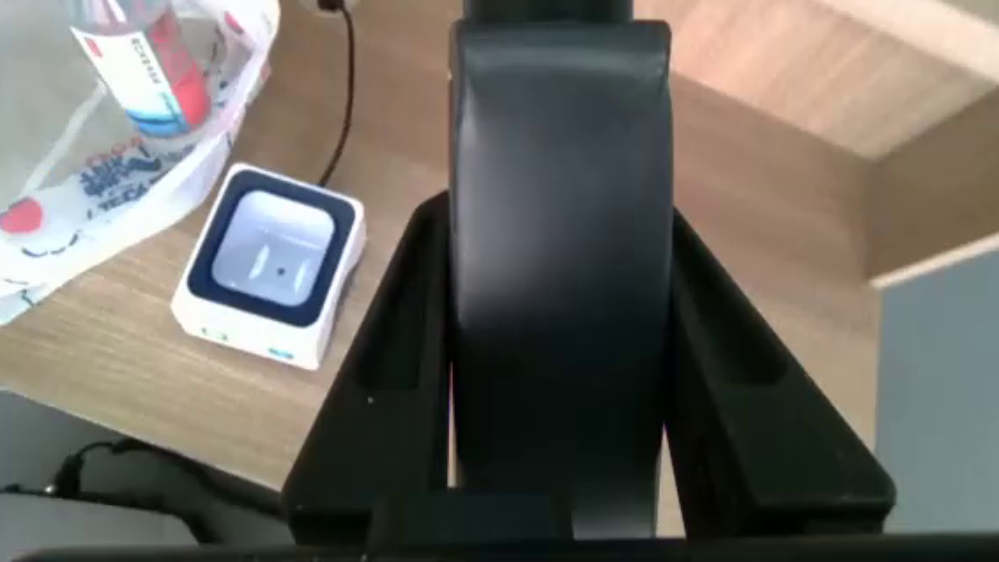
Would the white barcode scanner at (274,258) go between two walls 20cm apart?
Yes

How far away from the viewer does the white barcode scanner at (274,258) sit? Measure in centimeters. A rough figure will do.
38

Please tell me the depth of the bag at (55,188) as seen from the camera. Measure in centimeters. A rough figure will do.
42

